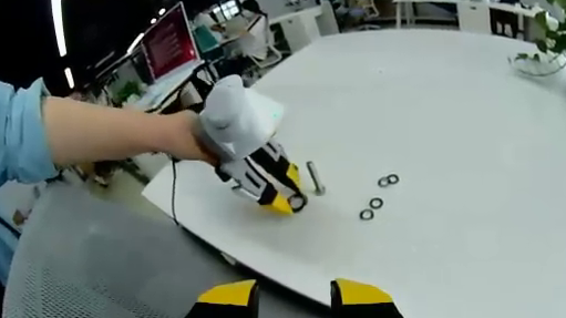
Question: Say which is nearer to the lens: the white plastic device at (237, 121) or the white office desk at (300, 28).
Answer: the white plastic device

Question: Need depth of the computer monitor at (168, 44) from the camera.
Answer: approximately 71.4 cm

